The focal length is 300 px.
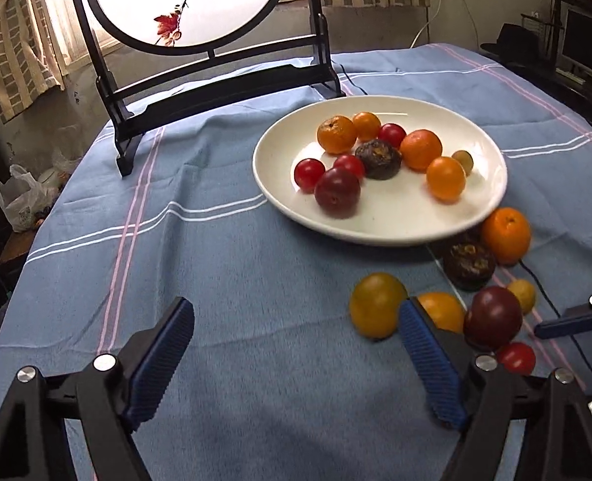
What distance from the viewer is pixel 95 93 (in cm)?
91.2

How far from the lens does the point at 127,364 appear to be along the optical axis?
0.073 m

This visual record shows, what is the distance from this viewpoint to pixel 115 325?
21.1 cm

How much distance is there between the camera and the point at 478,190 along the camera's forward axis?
0.812 feet

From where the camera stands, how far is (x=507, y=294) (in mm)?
153

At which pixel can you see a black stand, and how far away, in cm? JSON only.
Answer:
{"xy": [221, 90], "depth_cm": 41.8}

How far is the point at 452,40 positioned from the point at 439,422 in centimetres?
140.7

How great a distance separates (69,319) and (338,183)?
0.274 meters

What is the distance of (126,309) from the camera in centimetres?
22.2

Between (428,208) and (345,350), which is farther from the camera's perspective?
(428,208)

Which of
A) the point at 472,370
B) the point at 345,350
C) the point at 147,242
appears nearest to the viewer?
the point at 472,370

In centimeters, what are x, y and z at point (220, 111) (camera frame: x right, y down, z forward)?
(-12.6, -21.4, 46.0)

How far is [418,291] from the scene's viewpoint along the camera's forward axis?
206 millimetres

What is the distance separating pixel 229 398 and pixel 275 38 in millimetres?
1145

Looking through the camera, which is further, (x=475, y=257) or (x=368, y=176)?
(x=368, y=176)

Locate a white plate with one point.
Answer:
(487, 199)

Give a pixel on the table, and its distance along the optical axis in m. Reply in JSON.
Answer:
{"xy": [250, 292], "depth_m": 0.223}

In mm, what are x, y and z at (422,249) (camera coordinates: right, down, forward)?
(102, 8, 230)

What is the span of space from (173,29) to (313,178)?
31.2 centimetres

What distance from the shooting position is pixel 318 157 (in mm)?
321
